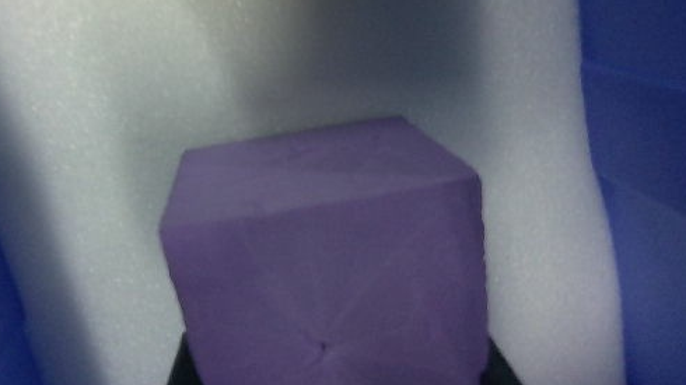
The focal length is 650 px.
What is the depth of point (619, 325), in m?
0.20
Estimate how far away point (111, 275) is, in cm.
19.4
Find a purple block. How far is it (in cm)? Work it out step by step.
Position in the image: (324, 248)
Edges: (181, 303), (485, 287)
Size in pixels = √((485 - 181)² + (303 - 287)²) = 304 px
Physical size ≈ 5.8 cm
Depth = focal length × physical size / size in pixels = 650 × 5.8 / 304 = 12.4 cm
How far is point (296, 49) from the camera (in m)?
0.18
